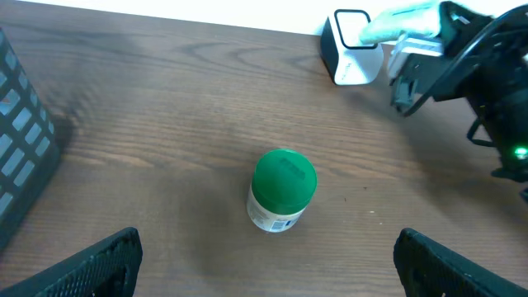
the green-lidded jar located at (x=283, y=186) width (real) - 2.3 inches.
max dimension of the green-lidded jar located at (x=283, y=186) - 3.9 inches.
